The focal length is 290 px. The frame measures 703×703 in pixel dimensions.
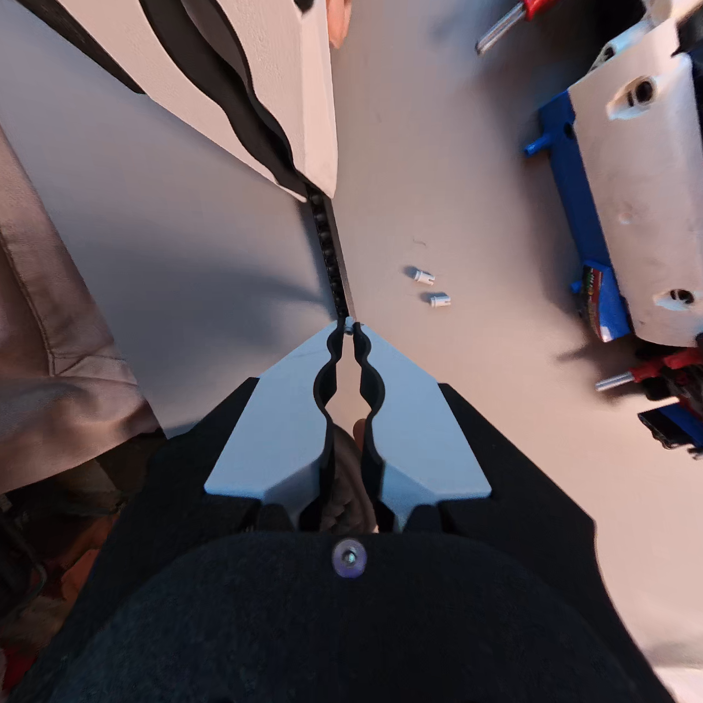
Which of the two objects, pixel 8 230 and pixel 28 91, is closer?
pixel 28 91

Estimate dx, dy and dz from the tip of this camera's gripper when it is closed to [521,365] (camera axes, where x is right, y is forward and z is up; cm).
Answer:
(9.6, 1.3, -2.2)

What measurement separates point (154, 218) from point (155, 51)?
96 mm

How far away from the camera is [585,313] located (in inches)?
5.42

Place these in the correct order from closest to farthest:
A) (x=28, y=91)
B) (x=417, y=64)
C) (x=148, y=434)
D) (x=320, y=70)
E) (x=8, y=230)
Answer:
(x=320, y=70) < (x=417, y=64) < (x=28, y=91) < (x=8, y=230) < (x=148, y=434)

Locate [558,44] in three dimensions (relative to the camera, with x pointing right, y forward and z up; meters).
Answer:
(0.076, 0.109, 0.113)

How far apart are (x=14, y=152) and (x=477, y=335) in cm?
27.5

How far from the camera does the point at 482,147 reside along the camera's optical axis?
0.412 feet

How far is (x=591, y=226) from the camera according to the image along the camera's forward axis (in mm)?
119

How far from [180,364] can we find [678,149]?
0.827 feet

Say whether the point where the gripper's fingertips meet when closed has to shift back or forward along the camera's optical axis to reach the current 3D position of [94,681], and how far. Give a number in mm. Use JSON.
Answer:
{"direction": "back", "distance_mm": 115}

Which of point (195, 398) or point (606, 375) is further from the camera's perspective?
point (195, 398)

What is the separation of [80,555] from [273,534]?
7.438 ft

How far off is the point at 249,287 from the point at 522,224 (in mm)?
145

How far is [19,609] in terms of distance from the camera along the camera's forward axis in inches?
54.13

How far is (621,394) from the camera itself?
0.16m

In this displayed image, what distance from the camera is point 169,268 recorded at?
175 millimetres

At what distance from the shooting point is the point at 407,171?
0.13 metres

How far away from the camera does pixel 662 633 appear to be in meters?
0.24

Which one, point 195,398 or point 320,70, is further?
point 195,398

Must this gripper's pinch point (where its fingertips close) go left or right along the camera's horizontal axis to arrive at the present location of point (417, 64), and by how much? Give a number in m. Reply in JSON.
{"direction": "right", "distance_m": 0.026}

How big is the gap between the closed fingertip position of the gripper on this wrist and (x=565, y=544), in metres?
0.12

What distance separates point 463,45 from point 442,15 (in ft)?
0.04

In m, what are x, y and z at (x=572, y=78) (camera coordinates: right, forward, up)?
(0.084, 0.112, 0.103)

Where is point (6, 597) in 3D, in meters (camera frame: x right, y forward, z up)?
(-1.493, 1.277, -1.065)

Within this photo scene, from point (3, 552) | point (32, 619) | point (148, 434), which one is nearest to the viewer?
point (148, 434)

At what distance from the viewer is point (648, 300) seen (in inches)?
4.26
